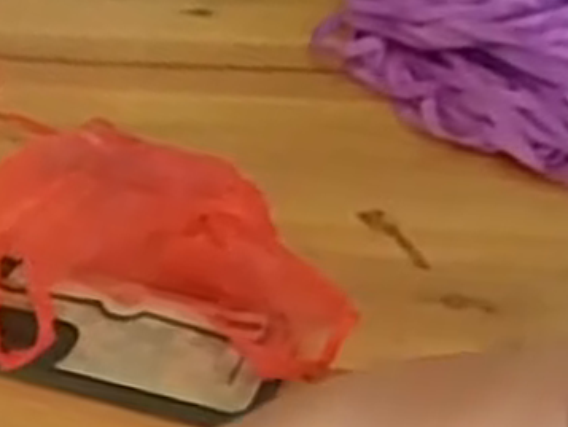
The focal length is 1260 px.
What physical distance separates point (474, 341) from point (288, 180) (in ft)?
0.541

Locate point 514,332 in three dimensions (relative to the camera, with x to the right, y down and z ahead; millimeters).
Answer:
(124, 63, 669)

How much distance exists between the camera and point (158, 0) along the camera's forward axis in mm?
978

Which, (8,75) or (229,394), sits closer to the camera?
(229,394)

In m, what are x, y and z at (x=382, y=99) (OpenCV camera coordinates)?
(0.067, -0.077, 0.847)

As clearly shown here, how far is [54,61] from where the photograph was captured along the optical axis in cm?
89.8

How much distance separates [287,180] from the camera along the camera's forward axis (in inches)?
30.22

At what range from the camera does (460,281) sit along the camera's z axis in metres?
0.696

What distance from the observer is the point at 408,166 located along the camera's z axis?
78.5 cm

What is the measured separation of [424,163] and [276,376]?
235 mm

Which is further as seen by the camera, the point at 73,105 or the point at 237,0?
the point at 237,0

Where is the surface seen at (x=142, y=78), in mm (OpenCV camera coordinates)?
(-98, -93, 878)

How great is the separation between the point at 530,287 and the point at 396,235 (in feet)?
0.286

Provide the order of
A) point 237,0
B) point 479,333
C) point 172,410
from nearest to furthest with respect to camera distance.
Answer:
point 172,410 < point 479,333 < point 237,0

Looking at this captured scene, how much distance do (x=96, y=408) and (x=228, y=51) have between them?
370 millimetres

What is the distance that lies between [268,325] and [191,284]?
0.046 m

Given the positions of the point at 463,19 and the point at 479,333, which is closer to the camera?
the point at 479,333

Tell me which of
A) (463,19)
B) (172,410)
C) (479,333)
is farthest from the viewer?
(463,19)

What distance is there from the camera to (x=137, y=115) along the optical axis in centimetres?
84.0

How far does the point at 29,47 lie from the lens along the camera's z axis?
913mm

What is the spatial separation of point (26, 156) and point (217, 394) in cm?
18.9

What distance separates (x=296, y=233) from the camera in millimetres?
724

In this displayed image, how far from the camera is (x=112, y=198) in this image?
0.707 m
